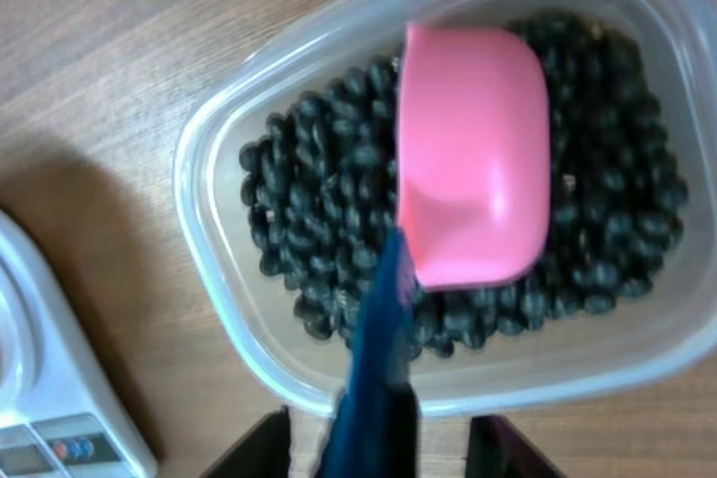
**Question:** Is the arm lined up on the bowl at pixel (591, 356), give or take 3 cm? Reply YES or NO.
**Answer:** NO

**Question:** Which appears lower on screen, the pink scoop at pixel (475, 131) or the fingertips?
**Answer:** the fingertips

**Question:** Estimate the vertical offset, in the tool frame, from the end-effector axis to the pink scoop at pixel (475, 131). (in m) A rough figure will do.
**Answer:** 0.05 m up

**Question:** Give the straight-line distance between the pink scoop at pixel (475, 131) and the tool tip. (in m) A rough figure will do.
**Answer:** 0.07 m

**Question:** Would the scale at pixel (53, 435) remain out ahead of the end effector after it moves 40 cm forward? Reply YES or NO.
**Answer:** NO

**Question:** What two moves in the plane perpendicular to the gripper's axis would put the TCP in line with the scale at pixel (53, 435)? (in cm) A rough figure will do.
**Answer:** 22 cm left, 18 cm down

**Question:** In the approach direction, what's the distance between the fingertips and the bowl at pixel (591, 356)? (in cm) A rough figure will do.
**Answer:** 5 cm

